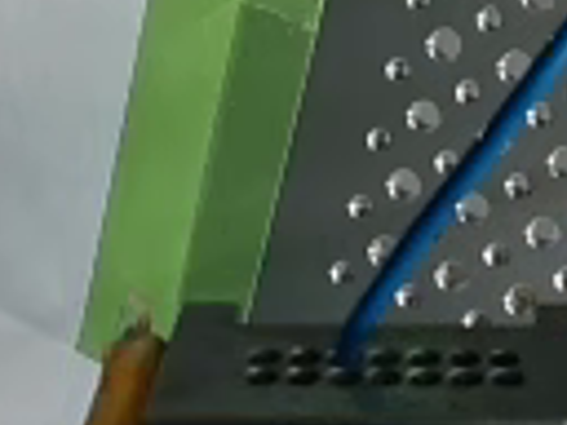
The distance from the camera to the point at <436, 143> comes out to 0.356m.
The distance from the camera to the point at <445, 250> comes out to 0.361m.
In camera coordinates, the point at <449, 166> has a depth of 0.358m.
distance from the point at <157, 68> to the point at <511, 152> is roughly 0.103m
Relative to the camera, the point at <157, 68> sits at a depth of 0.379m.
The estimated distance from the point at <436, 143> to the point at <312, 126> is 0.035m.
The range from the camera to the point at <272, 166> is 0.374m.
